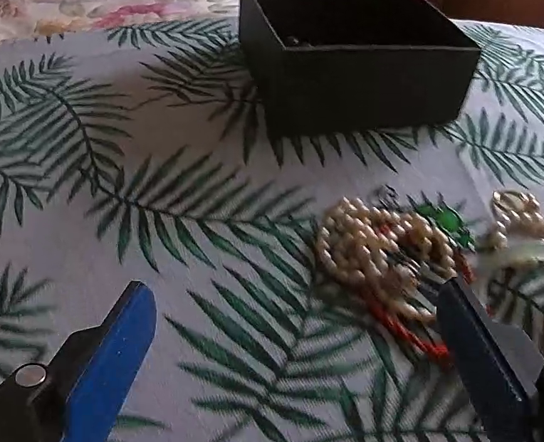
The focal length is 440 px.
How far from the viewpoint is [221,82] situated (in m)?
0.281

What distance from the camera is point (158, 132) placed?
24.2 centimetres

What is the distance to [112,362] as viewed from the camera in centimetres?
8.9

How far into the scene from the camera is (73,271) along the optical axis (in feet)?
0.583

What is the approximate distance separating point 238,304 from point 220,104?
138 millimetres

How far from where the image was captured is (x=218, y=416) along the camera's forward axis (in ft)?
0.471

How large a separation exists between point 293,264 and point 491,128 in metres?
0.180

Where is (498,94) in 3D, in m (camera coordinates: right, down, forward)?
(0.177, -0.096, 0.299)

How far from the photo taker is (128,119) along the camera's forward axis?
248 mm

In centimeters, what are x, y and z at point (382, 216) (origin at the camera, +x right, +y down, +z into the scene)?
(5.2, -0.2, 20.2)

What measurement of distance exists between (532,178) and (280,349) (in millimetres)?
188

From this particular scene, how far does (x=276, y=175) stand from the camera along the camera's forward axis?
22.5cm

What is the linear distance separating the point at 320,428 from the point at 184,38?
0.294 metres

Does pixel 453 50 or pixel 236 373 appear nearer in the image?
pixel 236 373

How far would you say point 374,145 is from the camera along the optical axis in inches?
9.68

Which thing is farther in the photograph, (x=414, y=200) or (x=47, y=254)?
(x=414, y=200)

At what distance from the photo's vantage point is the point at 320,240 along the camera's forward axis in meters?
0.194

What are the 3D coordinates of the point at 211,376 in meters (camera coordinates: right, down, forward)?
(-0.022, 0.058, 0.153)

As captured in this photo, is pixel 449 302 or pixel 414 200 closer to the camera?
pixel 449 302

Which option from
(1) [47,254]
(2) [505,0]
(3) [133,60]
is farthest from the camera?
(2) [505,0]

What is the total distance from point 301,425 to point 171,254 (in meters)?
0.091

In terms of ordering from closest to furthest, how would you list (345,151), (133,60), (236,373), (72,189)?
1. (236,373)
2. (72,189)
3. (345,151)
4. (133,60)

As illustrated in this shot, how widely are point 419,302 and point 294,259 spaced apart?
0.057 m
